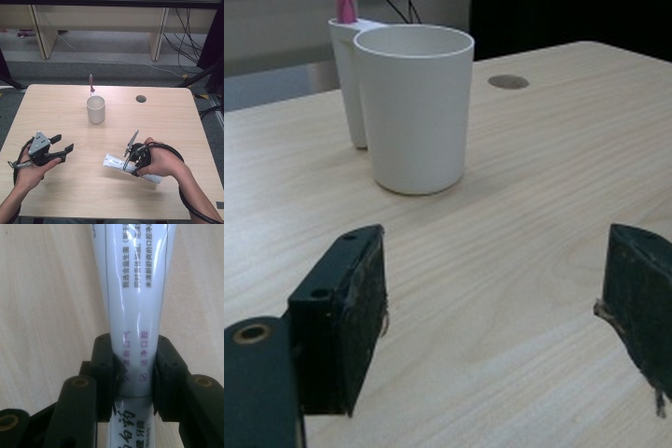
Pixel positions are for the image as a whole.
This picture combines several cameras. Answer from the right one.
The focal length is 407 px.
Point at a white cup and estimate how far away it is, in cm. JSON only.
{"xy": [415, 107], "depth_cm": 24.0}
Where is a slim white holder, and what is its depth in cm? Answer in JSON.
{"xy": [346, 75], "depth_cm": 29.6}
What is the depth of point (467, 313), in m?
0.206
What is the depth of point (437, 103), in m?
0.243
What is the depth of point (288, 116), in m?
0.389
